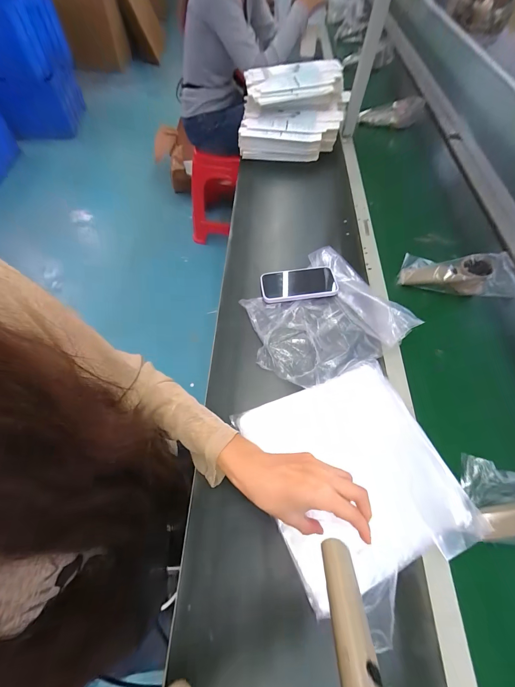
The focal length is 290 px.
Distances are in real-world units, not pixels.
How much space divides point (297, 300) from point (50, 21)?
78.86 inches

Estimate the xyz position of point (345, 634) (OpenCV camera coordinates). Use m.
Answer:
(0.065, 0.216, 0.213)

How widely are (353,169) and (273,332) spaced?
63.1 cm

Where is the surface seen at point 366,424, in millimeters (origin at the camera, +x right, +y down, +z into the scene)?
(164, 122, 434)

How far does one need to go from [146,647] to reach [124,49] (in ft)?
8.615

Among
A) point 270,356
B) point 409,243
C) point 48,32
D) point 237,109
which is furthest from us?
point 48,32

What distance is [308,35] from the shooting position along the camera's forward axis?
1.029m

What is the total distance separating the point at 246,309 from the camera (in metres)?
0.565

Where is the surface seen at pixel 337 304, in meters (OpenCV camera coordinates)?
(0.157, -0.076, 0.563)

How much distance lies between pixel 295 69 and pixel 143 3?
4.450ft

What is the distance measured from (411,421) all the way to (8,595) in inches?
18.04

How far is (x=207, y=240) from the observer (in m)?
1.680

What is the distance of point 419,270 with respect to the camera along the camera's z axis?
1.872 feet

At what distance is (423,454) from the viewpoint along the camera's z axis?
39.9 cm

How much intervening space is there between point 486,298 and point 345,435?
39.8cm

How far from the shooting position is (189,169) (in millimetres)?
1644

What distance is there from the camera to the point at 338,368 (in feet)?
1.544

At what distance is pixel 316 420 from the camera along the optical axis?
44.8cm

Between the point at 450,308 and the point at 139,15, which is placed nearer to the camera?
the point at 450,308

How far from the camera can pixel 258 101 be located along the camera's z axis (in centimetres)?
77.2

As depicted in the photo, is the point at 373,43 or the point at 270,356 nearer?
the point at 270,356

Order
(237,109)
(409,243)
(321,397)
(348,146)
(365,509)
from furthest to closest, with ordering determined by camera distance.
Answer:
(237,109)
(348,146)
(409,243)
(321,397)
(365,509)

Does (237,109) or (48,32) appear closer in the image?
(237,109)
